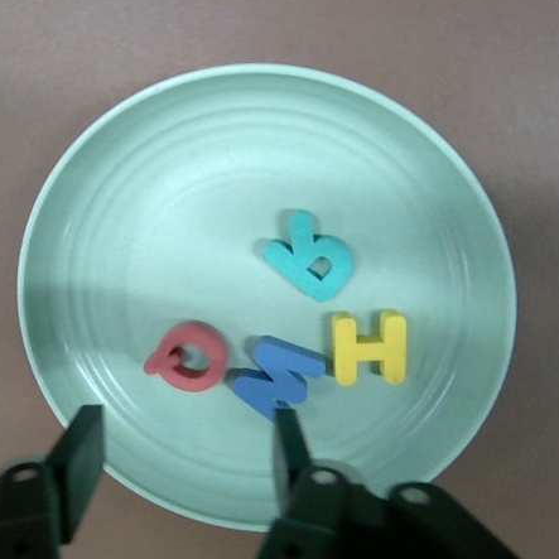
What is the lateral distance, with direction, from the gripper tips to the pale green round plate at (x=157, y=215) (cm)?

left by 1.7 centimeters

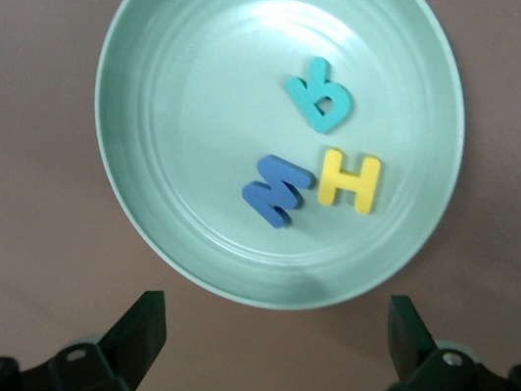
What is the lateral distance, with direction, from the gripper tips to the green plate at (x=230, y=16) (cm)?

left by 2.9 centimeters

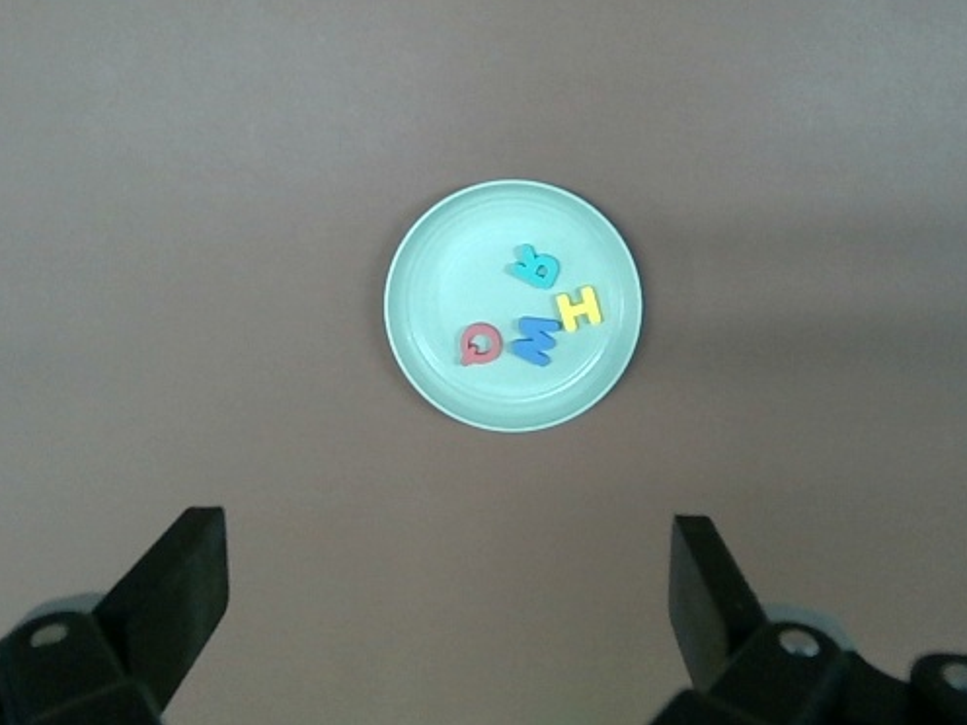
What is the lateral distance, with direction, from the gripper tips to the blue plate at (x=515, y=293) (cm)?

right by 2.4 centimeters

